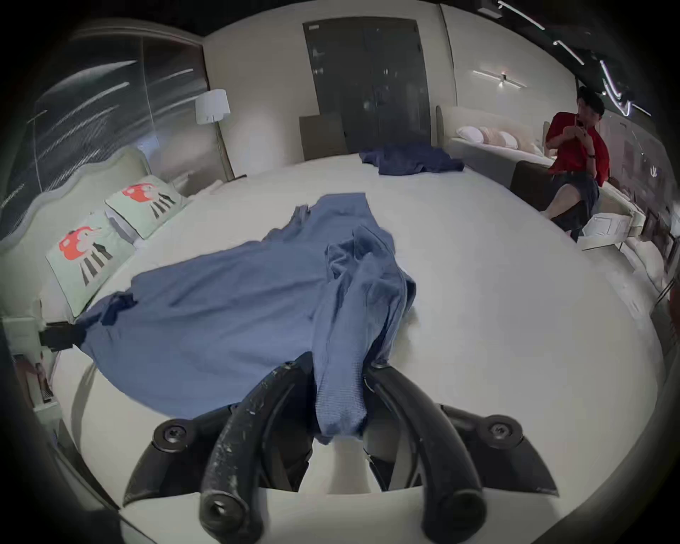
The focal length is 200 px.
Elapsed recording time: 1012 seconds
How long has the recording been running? The recording has been running for 1012 seconds.
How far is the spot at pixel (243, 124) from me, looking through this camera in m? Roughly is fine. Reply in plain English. 1.9 meters, roughly.
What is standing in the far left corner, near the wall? It is a lamp with a white shade.
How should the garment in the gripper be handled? Hold it gently but firmly and move it slowly so the fabric doesn't snag or bunch up.
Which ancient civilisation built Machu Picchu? The Inca
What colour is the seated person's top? The seated person's top is red.
